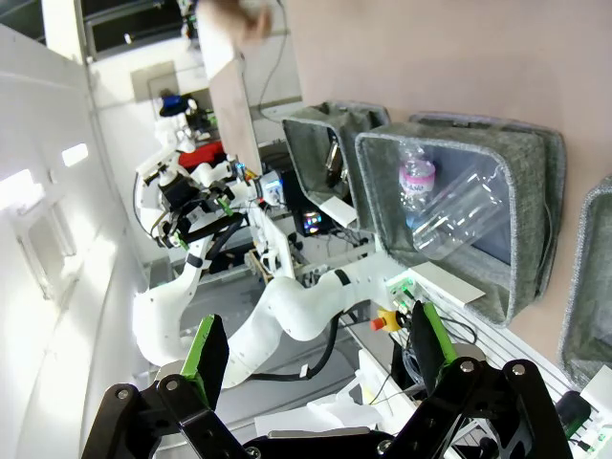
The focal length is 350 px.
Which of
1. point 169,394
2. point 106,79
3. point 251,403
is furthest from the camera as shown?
point 106,79

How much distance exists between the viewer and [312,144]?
32.83 inches

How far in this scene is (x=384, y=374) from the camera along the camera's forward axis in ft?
3.492

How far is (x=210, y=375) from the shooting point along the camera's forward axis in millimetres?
117

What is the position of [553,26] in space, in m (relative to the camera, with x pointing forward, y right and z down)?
(0.242, 0.253, -0.216)

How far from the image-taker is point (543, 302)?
381 millimetres

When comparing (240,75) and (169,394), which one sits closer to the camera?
(169,394)

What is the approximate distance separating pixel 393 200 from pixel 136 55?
551.1 cm

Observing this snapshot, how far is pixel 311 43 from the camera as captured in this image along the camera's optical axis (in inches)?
30.14

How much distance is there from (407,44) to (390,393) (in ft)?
3.299

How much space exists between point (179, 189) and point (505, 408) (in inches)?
25.32

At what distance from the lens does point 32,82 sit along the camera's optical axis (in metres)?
2.480

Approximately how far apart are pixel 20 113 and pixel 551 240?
3.587 m

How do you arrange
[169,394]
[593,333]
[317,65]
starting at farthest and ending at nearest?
[317,65], [593,333], [169,394]

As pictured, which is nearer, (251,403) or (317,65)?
(317,65)

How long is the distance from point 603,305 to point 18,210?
3.083 m

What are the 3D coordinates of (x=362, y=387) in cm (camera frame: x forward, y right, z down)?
(121.6, 21.3, 56.7)

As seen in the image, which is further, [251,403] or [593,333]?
[251,403]

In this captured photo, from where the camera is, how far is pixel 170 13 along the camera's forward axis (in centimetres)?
431.5

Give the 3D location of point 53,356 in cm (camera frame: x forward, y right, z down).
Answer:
(193.0, -182.3, 85.8)

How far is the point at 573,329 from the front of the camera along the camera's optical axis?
27.5 cm

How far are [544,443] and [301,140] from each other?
81.7cm

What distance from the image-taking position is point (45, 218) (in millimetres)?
2473
